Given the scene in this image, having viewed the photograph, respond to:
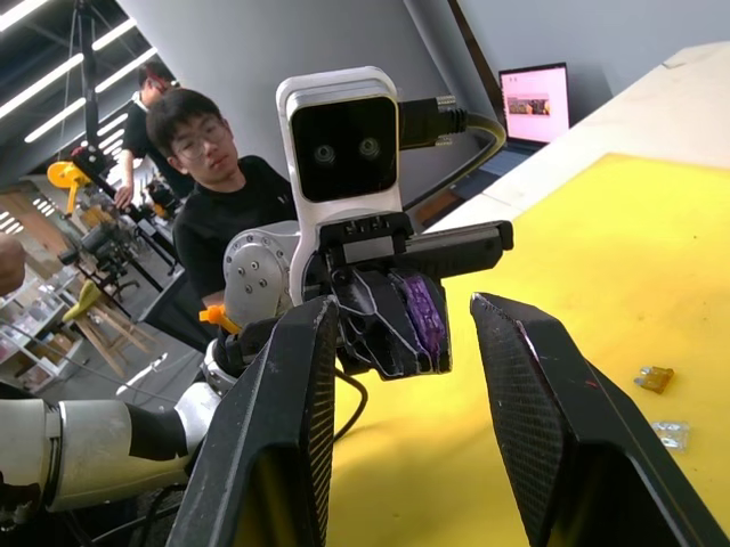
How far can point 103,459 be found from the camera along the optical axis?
1.009 feet

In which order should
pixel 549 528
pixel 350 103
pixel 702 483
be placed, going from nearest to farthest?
pixel 549 528 → pixel 350 103 → pixel 702 483

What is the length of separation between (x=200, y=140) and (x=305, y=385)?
0.988m

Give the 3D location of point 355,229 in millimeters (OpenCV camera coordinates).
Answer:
(-5, -17, 187)

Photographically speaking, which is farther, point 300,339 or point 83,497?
point 83,497

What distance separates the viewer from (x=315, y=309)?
0.087 meters

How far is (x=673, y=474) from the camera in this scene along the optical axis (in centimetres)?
5.8

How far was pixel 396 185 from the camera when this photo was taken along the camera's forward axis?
0.199 meters

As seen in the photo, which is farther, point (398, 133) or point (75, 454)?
point (75, 454)

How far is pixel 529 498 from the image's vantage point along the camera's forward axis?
7.2 cm

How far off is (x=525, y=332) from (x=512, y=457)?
0.024 m

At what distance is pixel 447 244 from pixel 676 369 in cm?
22.7

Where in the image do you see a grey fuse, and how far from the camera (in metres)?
(671, 431), 0.273 metres

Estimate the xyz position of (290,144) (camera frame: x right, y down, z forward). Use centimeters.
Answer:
(-3.1, -5.0, 17.7)

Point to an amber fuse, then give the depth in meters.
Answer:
(653,378), 0.303 meters

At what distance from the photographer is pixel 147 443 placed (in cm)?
33.7

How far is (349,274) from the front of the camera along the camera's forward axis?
0.586ft

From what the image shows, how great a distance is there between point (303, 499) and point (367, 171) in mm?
148

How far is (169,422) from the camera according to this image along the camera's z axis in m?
0.362
